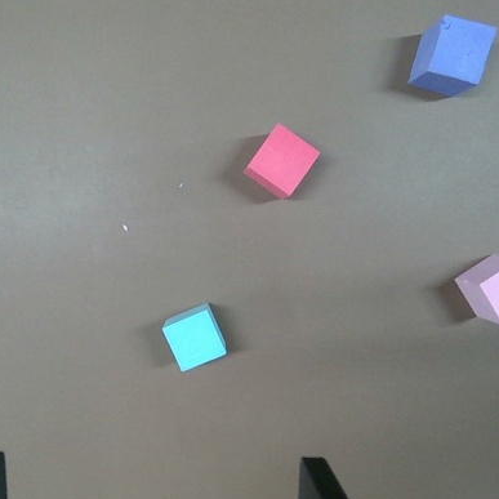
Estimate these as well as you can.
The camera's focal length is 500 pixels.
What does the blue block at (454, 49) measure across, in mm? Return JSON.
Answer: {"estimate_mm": 75}
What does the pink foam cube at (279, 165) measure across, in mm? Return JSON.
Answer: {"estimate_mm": 61}
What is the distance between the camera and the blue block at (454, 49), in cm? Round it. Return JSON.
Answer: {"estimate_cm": 55}
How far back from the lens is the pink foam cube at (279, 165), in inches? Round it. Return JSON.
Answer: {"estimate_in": 23}
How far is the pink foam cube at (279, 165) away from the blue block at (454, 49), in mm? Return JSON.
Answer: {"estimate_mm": 228}
